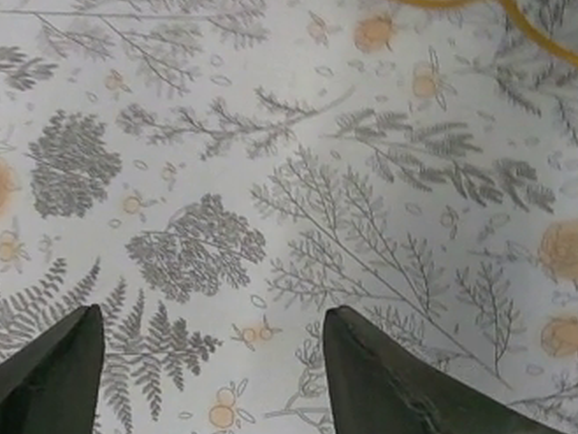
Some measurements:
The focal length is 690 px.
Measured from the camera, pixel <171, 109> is 375 mm away.
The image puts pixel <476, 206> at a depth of 340 mm.
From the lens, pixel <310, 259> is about 350 mm away.
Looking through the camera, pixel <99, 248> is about 371 mm away.
